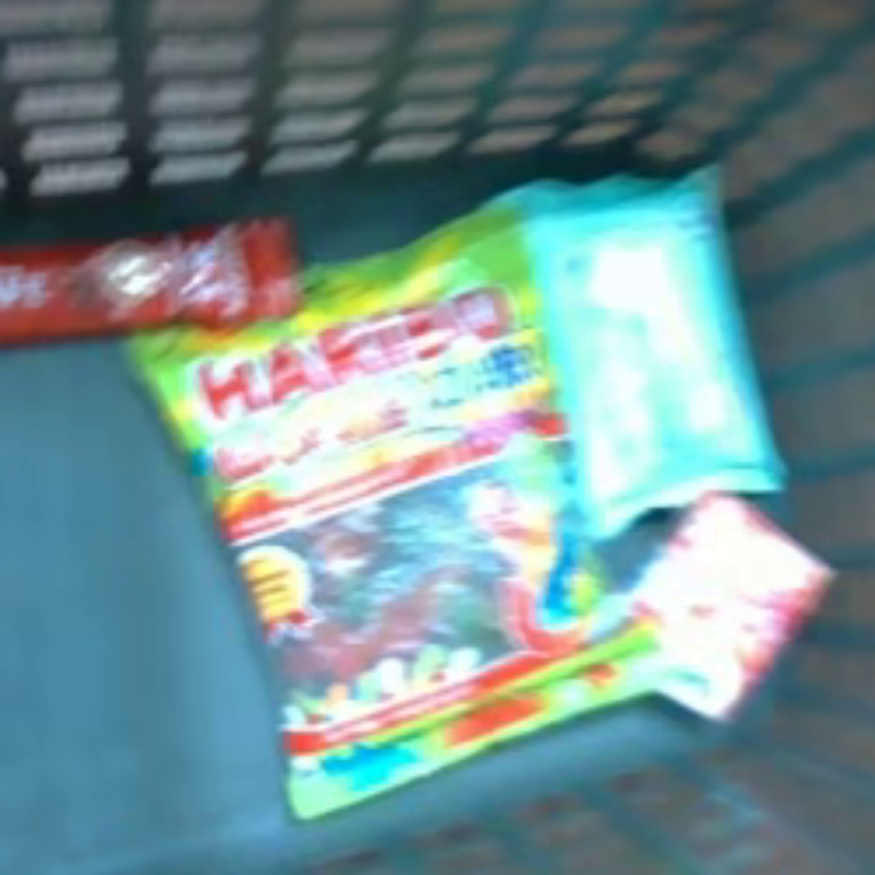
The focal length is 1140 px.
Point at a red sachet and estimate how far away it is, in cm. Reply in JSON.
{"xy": [211, 278], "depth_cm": 37.0}
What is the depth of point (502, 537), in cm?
37.8
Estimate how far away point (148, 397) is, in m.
0.373
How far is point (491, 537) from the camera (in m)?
0.377
